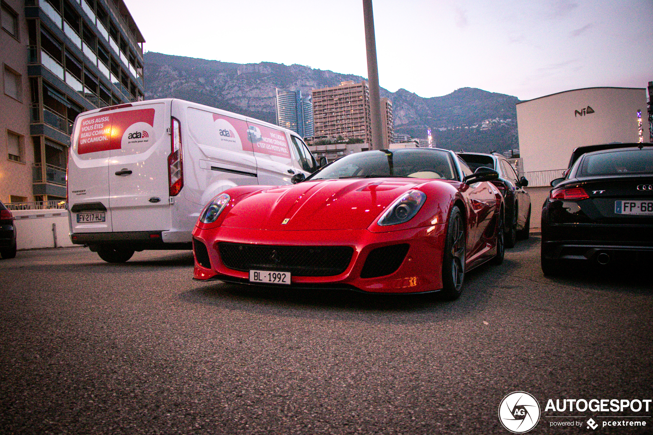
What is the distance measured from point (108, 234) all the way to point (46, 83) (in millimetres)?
24000

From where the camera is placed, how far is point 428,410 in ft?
5.32

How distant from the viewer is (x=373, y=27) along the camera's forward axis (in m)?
11.9

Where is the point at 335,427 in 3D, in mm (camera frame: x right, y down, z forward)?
(27, 650, 1496)

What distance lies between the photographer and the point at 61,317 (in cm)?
295

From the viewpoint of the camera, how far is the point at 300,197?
366 cm

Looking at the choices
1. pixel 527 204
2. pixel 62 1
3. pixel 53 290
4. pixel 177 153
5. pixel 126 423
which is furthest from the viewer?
pixel 62 1

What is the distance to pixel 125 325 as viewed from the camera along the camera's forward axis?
9.00 feet

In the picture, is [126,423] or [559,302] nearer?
[126,423]

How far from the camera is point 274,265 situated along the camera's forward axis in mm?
3248

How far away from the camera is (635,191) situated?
12.7ft

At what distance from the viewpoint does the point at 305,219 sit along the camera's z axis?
3311 mm

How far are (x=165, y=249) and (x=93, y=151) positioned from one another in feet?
5.40

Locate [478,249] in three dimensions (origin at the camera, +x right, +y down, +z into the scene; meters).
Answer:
(1.41, 0.30, 4.50)

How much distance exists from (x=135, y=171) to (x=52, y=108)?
86.6 feet

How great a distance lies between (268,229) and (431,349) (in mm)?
1483

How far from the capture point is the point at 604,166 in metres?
4.39

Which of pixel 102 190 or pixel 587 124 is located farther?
pixel 587 124

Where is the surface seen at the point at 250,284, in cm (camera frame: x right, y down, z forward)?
(-52, 46, 332)

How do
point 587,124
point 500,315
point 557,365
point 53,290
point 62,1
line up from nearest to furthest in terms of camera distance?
point 557,365, point 500,315, point 53,290, point 62,1, point 587,124

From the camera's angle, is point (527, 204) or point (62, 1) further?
point (62, 1)

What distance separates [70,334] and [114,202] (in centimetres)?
365

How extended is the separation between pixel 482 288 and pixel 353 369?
7.52 feet
